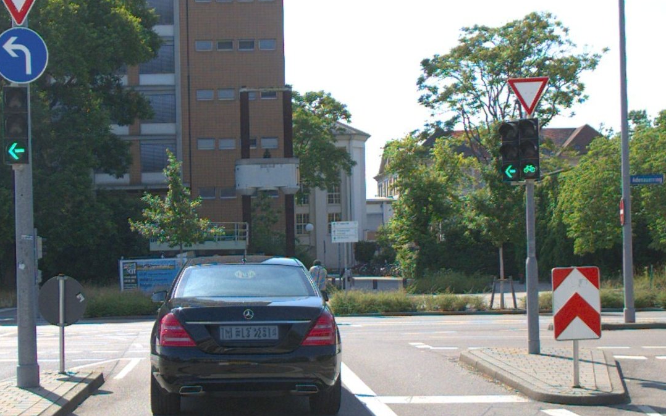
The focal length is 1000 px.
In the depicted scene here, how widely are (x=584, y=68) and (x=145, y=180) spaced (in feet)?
107

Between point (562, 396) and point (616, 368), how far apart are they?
82.6 inches

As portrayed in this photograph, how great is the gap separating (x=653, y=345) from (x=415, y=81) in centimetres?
5251

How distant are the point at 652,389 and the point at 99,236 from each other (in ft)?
158

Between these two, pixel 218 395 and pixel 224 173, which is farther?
pixel 224 173

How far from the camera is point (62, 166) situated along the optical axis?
5087 cm

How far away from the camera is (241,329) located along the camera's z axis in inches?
339

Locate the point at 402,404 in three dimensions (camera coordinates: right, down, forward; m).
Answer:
(0.73, 1.97, 10.46)

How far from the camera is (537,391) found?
430 inches

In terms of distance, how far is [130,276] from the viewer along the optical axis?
47993 millimetres

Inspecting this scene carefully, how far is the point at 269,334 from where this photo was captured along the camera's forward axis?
8683mm

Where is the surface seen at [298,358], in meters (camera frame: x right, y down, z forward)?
(-0.30, 1.24, 8.59)

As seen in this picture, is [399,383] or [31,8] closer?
[31,8]

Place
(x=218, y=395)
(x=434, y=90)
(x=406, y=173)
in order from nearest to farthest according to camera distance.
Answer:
(x=218, y=395) < (x=434, y=90) < (x=406, y=173)

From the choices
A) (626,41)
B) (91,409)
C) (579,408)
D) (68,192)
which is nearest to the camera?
(91,409)

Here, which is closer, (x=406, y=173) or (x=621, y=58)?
(x=621, y=58)

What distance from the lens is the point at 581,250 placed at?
44.7 meters

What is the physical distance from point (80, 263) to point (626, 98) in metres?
38.4

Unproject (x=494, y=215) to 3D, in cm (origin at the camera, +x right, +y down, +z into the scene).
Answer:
(584, 25, 3675)

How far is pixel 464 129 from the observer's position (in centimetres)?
7035

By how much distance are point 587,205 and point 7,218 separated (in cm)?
2671

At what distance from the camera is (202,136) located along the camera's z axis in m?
76.4

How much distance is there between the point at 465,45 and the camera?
64.9 meters
